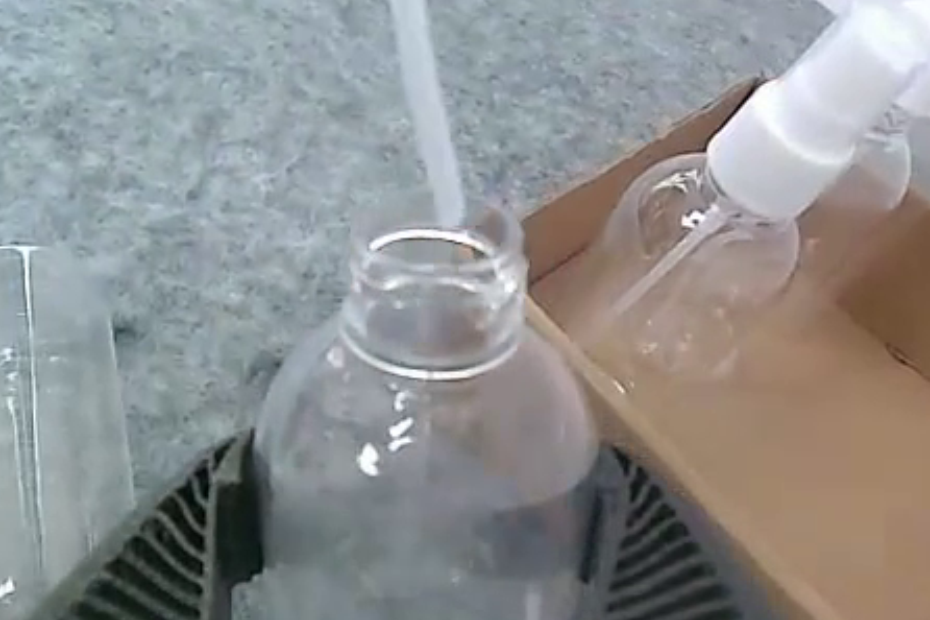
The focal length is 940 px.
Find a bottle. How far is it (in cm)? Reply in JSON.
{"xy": [428, 443], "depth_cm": 11.3}
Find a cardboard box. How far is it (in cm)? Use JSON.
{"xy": [897, 483], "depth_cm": 29.6}
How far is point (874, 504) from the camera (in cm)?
28.9
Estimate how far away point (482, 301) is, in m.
0.110
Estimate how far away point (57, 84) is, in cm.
29.2
